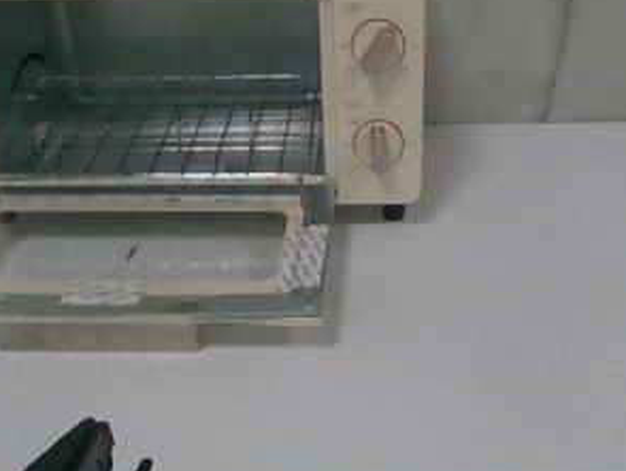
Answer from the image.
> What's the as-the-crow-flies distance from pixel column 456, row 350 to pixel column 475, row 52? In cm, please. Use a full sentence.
The 3D distance between pixel column 456, row 350 and pixel column 475, row 52 comes to 33.4 cm.
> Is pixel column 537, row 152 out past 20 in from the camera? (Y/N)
Y
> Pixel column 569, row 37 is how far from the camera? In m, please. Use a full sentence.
The range from the camera to pixel column 569, row 37 is 0.746 m.
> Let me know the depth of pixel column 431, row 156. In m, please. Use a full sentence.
Looking through the camera, pixel column 431, row 156 is about 0.775 m away.
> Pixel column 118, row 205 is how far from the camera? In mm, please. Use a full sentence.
From the viewpoint of this photo, pixel column 118, row 205 is 610 mm away.
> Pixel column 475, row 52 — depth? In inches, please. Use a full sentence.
In camera coordinates, pixel column 475, row 52 has a depth of 30.1 in.
